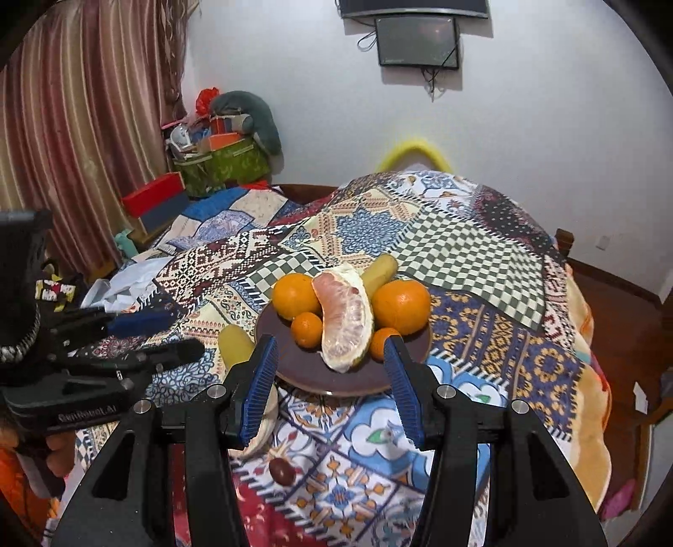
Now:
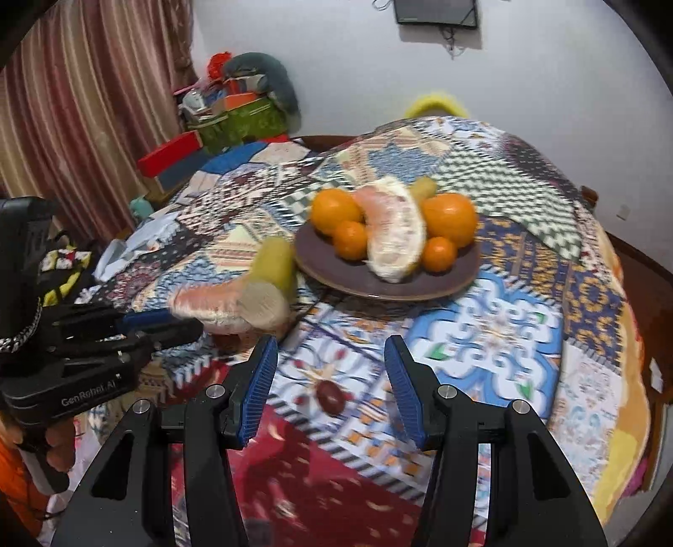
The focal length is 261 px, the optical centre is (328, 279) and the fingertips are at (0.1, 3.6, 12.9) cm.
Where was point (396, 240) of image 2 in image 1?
[346, 334]
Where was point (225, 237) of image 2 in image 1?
[197, 314]
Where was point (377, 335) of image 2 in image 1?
[325, 420]
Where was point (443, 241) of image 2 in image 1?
[392, 331]
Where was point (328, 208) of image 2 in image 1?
[288, 296]
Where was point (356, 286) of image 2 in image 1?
[308, 378]
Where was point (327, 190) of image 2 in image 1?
[289, 275]
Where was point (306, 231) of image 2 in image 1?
[268, 314]
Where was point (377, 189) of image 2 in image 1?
[334, 278]
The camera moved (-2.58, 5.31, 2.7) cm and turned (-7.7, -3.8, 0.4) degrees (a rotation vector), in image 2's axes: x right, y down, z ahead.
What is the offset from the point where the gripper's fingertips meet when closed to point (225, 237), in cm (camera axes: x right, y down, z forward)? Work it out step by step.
Same point in image 1: (197, 314)
Lens distortion: too large to triangulate
Depth ≈ 27.8 cm
Right of the camera ≈ -11.7 cm
Down from the camera ≈ -4.8 cm
Offset = (right, down, depth) - fingertips = (-11.7, -4.8, 27.8) - (0.1, 3.6, 12.9) = (-11.8, -8.4, 14.9) cm
Between the fingers? no
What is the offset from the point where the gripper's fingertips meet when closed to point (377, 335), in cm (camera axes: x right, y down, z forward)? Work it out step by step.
Same point in image 1: (325, 420)
Lens distortion: too large to triangulate
Depth ≈ 19.2 cm
Right of the camera ≈ 3.7 cm
Down from the camera ≈ 4.3 cm
Offset = (right, down, depth) - fingertips = (3.7, 4.3, 19.2) - (0.1, 3.6, 12.9) = (3.6, 0.7, 6.3) cm
Between the fingers? no
